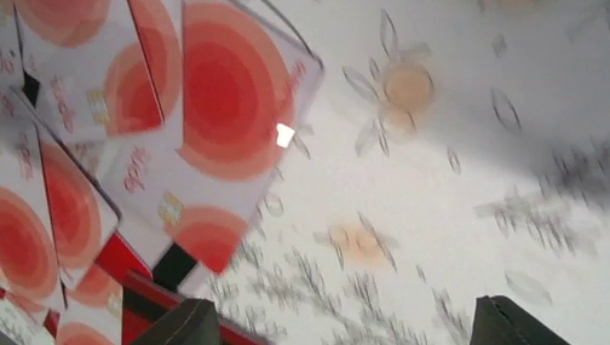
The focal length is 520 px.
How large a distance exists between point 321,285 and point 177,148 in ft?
0.21

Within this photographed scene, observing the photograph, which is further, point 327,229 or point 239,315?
point 239,315

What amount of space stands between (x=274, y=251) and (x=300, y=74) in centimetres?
5.8

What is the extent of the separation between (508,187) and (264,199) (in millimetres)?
73

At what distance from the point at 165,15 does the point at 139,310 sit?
0.11 metres

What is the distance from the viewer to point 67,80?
7.27 inches

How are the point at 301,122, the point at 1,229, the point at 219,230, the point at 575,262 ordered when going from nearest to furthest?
the point at 575,262, the point at 301,122, the point at 219,230, the point at 1,229

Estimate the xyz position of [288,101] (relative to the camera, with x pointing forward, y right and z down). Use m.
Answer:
(0.144, -0.004, -0.020)

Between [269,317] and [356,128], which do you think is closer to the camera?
[356,128]

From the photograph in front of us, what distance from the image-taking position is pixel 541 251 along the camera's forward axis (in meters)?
0.12

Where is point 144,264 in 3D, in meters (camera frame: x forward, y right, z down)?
(0.199, -0.059, 0.034)

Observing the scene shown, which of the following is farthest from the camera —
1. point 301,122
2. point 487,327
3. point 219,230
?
point 219,230

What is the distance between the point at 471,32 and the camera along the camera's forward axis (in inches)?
4.48

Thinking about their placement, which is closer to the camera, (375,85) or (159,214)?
(375,85)

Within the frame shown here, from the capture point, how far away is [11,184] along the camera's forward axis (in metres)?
0.22

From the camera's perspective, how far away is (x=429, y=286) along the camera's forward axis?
0.14 m

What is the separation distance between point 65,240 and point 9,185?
1.38 inches

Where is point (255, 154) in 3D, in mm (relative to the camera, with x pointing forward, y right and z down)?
(155, -14, -6)

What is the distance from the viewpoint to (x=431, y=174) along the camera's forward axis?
0.13 m

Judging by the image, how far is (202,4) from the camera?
0.15 m

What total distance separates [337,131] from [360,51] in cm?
2.3

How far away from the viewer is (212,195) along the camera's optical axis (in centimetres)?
17.0

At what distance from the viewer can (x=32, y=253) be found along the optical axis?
230 mm
